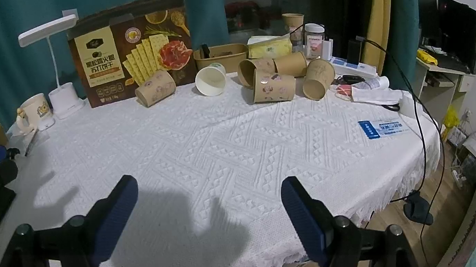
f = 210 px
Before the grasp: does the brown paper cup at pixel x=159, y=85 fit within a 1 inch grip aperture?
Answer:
no
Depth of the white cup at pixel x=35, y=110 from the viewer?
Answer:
approximately 19.7 inches
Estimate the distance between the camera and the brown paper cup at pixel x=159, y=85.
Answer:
approximately 20.0 inches
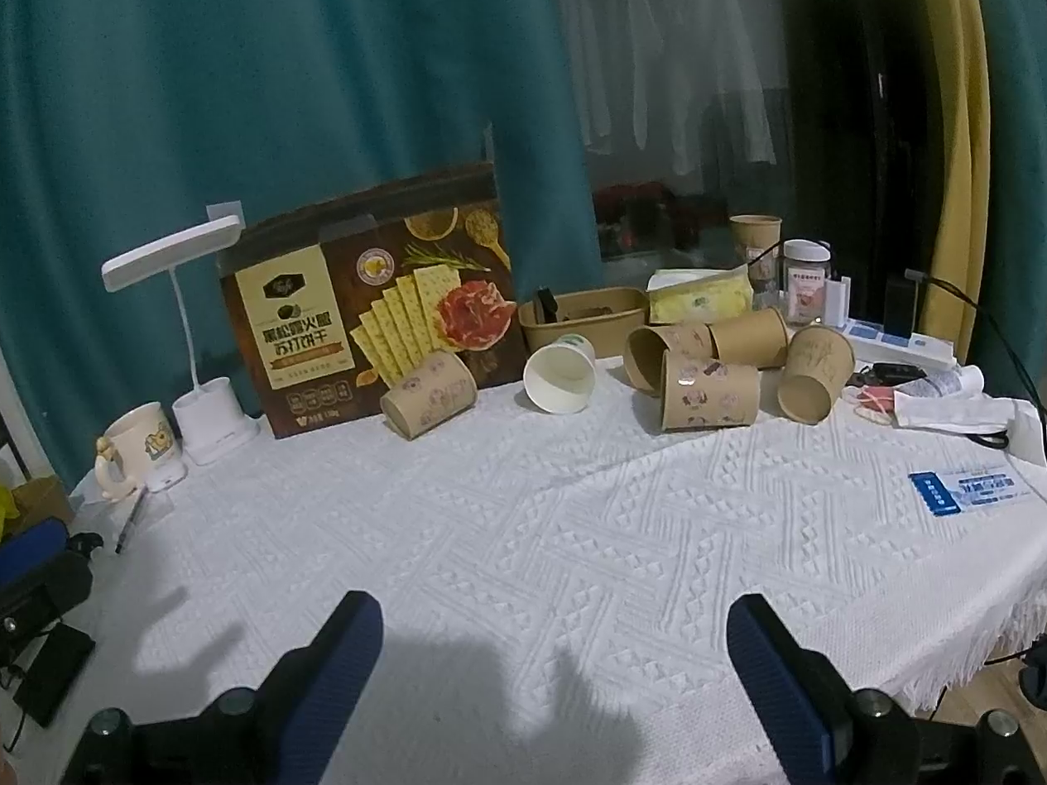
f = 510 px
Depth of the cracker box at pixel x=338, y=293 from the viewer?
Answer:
approximately 20.1 inches
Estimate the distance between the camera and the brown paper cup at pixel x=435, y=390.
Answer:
approximately 20.2 inches
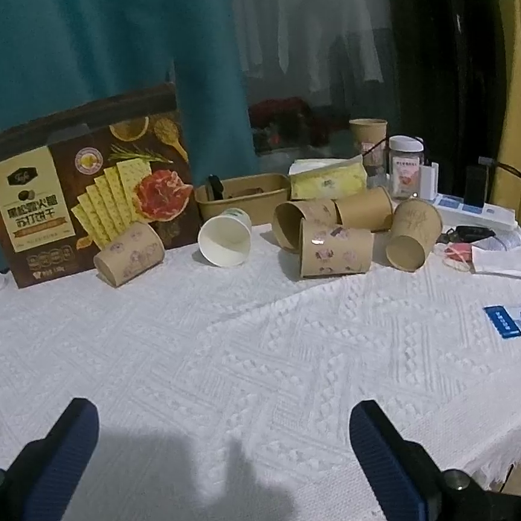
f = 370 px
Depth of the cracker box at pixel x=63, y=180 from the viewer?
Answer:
approximately 20.0 inches
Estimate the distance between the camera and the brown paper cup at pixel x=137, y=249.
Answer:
approximately 20.2 inches
